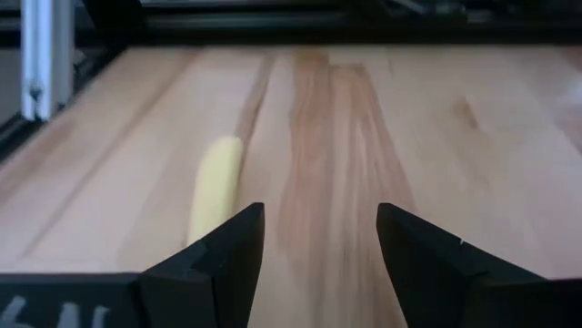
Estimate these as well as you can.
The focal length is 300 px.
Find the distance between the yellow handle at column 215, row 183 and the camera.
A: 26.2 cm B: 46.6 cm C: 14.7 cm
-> C
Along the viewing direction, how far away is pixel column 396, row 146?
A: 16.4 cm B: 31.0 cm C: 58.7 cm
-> A
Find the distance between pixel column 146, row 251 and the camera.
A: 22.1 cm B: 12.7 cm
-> B
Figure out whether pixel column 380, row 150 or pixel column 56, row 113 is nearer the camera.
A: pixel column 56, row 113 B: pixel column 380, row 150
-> B
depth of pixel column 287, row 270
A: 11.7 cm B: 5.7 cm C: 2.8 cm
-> A
